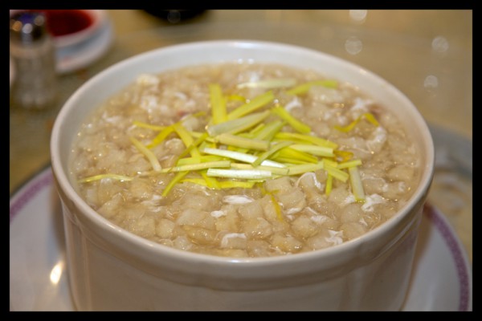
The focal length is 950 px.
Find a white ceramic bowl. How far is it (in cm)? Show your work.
Pixel: (221, 278)
Edge pixels: (63, 207), (417, 226)
Apparent size = sqrt((417 - 63)^2 + (226 - 207)^2) = 355 px
Actual size ≈ 19.1 cm
Distance = focal length * actual size / apparent size = 950 * 19.1 / 355 = 51.1 cm
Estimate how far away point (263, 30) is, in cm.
83.1
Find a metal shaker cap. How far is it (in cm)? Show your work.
Pixel: (27, 27)
Edge pixels: (10, 30), (46, 22)
Apparent size = sqrt((46 - 10)^2 + (30 - 22)^2) = 37 px
Actual size ≈ 3.0 cm
Distance = focal length * actual size / apparent size = 950 * 3.0 / 37 = 77.0 cm
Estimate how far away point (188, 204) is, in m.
0.530
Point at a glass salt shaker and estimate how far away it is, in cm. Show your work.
Pixel: (32, 62)
Edge pixels: (27, 12), (37, 109)
Apparent size = sqrt((37 - 27)^2 + (109 - 12)^2) = 98 px
Actual size ≈ 8.0 cm
Distance = focal length * actual size / apparent size = 950 * 8.0 / 98 = 77.6 cm
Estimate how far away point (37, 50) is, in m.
0.775
